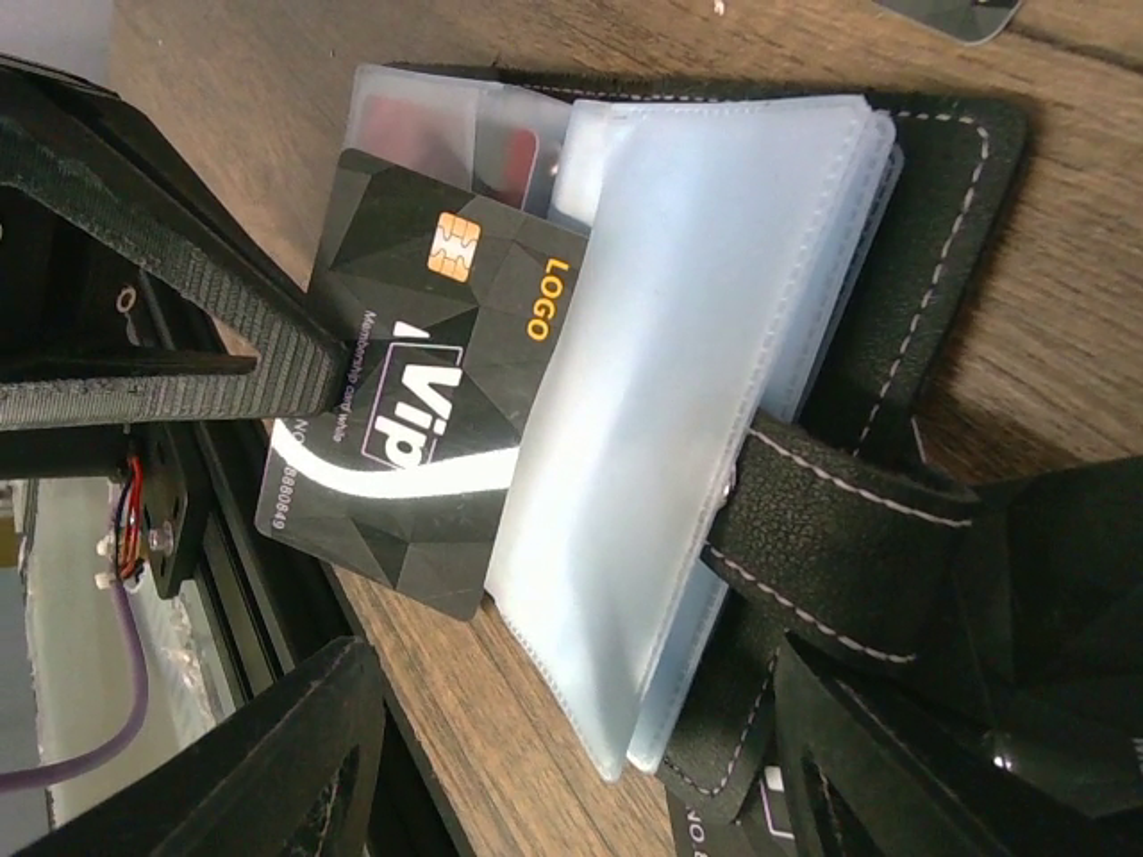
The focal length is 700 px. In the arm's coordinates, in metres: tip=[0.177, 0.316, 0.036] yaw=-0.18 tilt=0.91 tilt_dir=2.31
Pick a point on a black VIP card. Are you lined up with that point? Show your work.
Black VIP card: pixel (442, 284)
Going straight down, the gripper lands at: (622, 667)
Gap right in the image ≈ -0.041 m
Gap up in the image ≈ 0.063 m
Image right, in the arm's axes = (cos(yaw), sin(yaw)) = (cos(-0.18), sin(-0.18)) = (0.984, -0.179)
Image up, in the arm's axes = (-sin(yaw), cos(yaw)) = (0.179, 0.984)
Move = gap right × image right + gap up × image up = -0.041 × (0.984, -0.179) + 0.063 × (0.179, 0.984) = (-0.029, 0.069) m
Goal = tip + move = (0.177, 0.316) + (-0.029, 0.069) = (0.148, 0.385) m
Distance to move = √((-0.029)² + 0.069²) = 0.075 m
Lined up (within 0.02 m)? 0.075 ≥ 0.02, so no
